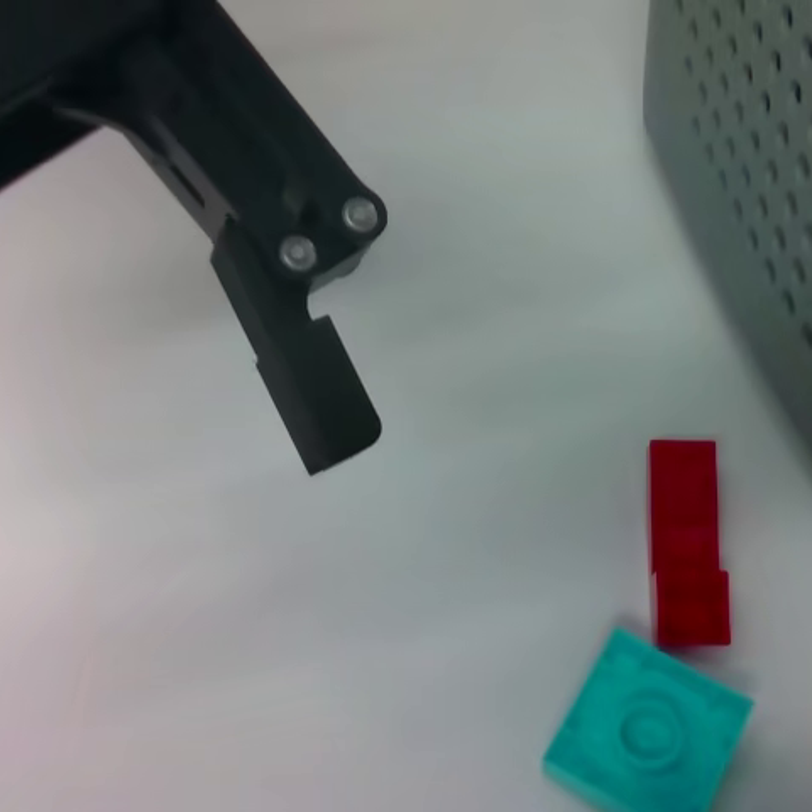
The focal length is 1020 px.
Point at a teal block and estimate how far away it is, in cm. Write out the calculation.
Pixel: (650, 743)
Opposite edges: (577, 699), (722, 778)
Span in pixels = sqrt((722 - 577)^2 + (778 - 699)^2) = 165 px
Physical span: about 3.2 cm
Depth = focal length * physical span / span in pixels = 1020 * 3.2 / 165 = 19.8 cm
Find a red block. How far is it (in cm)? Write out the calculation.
Pixel: (689, 542)
Opposite edges: (682, 440), (693, 648)
Span in pixels = sqrt((693 - 682)^2 + (648 - 440)^2) = 208 px
Physical span: about 4.9 cm
Depth = focal length * physical span / span in pixels = 1020 * 4.9 / 208 = 24.0 cm
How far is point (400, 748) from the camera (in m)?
0.210
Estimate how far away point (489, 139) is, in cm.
31.6
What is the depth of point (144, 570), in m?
0.231
